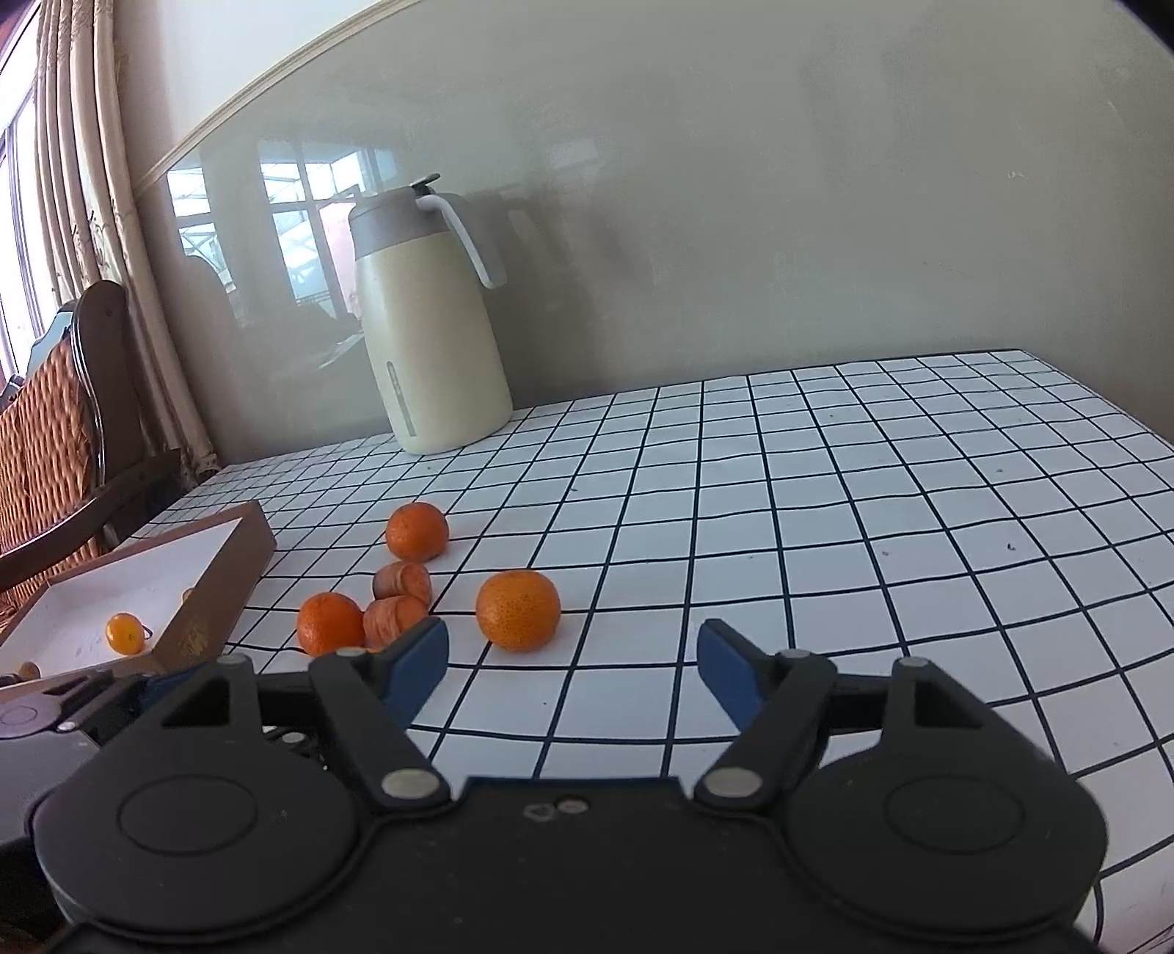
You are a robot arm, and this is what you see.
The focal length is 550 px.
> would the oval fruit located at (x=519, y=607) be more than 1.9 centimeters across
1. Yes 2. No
1.
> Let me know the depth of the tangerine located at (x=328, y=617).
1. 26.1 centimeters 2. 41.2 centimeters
1.
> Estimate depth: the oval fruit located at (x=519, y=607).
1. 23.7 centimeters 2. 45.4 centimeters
1.
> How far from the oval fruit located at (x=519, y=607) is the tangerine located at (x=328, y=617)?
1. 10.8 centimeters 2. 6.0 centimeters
1.
